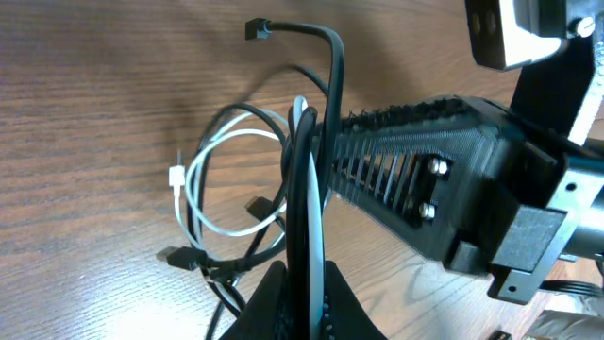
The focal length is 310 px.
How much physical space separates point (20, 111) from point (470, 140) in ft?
0.932

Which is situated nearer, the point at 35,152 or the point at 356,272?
the point at 35,152

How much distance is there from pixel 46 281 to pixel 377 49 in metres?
0.430

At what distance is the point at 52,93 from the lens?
22.6cm

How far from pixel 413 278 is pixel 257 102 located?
1.087 feet

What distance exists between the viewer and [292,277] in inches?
3.08

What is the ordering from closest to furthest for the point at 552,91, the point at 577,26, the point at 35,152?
the point at 577,26 → the point at 552,91 → the point at 35,152

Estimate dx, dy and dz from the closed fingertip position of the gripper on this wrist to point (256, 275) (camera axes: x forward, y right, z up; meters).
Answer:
(0.213, -0.047, -0.072)

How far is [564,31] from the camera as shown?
10.9cm

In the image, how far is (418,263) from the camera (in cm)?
45.0

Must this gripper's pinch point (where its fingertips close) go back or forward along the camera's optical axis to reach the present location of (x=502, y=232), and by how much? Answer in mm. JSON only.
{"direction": "forward", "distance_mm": 20}

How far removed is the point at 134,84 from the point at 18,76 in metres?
0.073

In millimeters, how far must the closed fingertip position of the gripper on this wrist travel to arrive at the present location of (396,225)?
63

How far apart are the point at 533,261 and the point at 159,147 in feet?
0.869

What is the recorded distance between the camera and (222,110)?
0.297 metres

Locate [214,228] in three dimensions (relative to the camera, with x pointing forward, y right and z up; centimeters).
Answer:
(28.5, -8.3, -5.4)

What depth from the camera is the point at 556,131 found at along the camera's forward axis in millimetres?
127

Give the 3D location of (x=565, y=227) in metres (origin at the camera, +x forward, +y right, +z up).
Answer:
(0.109, 0.094, -0.020)

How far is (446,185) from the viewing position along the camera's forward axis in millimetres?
126

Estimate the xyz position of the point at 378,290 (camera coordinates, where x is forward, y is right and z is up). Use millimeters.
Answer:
(402, 98, -158)

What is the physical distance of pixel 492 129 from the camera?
0.115 metres

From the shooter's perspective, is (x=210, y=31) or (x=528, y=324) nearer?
(x=210, y=31)

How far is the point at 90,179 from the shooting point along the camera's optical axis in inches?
9.27

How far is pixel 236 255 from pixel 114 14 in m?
0.234

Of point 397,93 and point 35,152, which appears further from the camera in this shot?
point 397,93

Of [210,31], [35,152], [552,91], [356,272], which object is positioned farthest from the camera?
[356,272]

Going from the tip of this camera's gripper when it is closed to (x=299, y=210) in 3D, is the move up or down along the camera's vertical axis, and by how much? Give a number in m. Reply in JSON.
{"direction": "up", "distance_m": 0.023}
